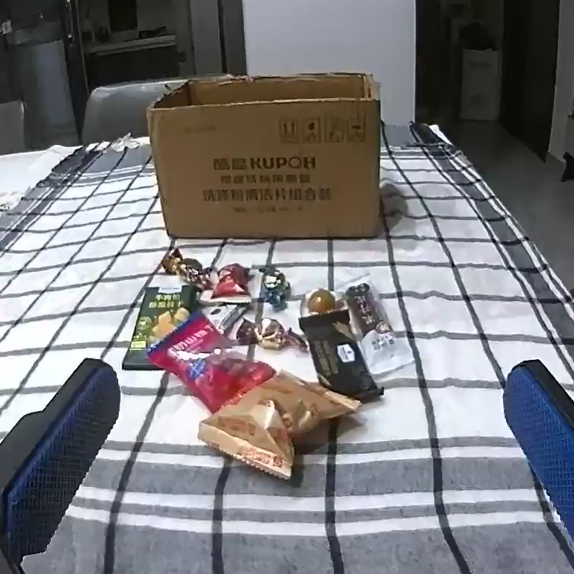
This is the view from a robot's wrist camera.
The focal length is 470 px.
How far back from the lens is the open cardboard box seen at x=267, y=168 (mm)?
462 millimeters

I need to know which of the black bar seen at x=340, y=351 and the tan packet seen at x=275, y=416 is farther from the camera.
the black bar

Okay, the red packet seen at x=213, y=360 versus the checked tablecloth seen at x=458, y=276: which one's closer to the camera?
the red packet

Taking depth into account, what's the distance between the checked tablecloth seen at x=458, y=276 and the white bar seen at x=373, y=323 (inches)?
4.8 inches

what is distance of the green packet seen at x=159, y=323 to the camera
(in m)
0.354 meters

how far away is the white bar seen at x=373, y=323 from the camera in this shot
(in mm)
348 millimeters

